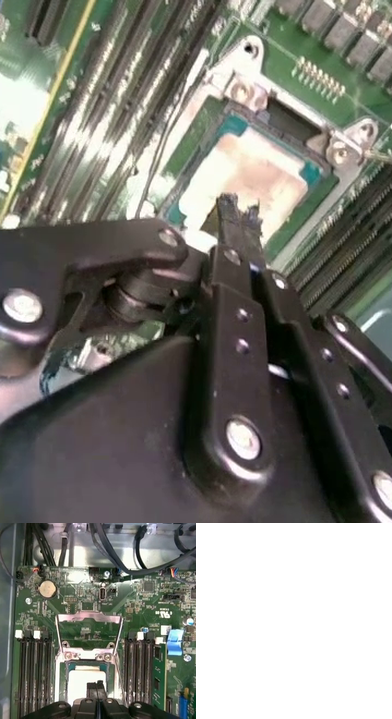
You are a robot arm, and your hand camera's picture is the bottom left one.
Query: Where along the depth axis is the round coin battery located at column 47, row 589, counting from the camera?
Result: About 7.4 in.
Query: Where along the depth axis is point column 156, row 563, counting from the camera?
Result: About 8.7 in.
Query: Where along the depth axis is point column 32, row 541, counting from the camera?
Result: About 8.3 in.
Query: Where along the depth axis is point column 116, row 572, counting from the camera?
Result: About 7.3 in.
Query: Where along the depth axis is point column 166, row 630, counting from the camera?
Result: About 8.0 in.
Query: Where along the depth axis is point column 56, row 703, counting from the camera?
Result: About 3.8 in.
